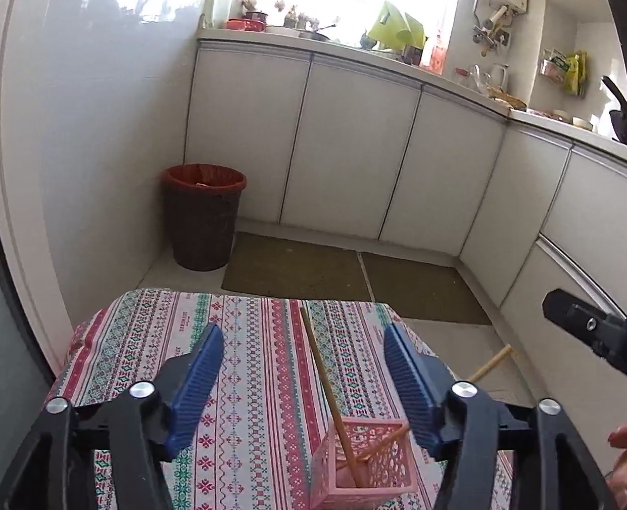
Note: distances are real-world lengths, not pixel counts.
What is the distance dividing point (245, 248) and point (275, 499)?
3.157 ft

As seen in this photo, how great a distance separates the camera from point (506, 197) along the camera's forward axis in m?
1.002

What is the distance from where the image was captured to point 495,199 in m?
1.068

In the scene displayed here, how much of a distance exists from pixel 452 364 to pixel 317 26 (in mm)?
1620

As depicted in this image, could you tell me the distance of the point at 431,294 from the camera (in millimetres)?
1139

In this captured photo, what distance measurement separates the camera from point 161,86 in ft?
2.274

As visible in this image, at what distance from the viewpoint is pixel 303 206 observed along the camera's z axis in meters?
1.170

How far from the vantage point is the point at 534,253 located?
831 millimetres

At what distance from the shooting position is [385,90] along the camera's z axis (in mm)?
948

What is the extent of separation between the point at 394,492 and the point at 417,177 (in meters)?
1.093

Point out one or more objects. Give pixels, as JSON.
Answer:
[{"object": "holder", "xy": [362, 465]}]

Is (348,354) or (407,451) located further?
(348,354)

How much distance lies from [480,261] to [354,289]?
54.7cm

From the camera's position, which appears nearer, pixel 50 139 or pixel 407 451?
pixel 407 451

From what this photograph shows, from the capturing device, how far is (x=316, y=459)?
27.4cm

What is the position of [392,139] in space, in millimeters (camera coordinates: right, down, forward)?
(283, -412, 1038)

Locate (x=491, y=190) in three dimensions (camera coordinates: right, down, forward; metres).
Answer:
(0.724, -0.257, 1.099)

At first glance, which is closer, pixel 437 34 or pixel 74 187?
pixel 74 187
